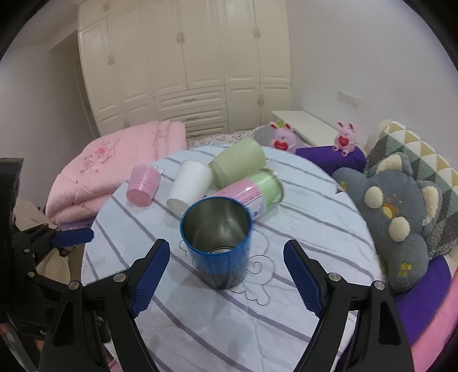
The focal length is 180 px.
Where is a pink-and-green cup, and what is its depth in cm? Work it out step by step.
Pixel: (255, 192)
Edges: (241, 179), (259, 217)
Apparent size = √((259 − 241)² + (217 − 179)²) = 42 px
Real size ≈ 6.4 cm
Depth = focal length × real size ÷ apparent size = 180 × 6.4 ÷ 42 = 27.4 cm
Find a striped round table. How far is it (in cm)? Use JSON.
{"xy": [286, 329], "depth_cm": 15.4}
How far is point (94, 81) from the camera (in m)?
1.26
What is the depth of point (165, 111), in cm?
171.5
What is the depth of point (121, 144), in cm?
105.3
